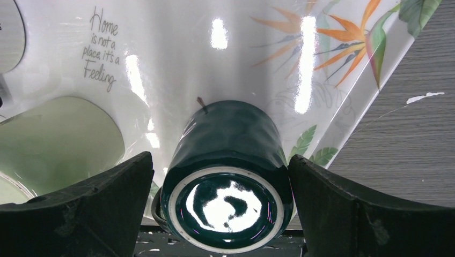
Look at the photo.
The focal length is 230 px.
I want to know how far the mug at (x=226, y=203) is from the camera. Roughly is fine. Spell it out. thirteen centimetres
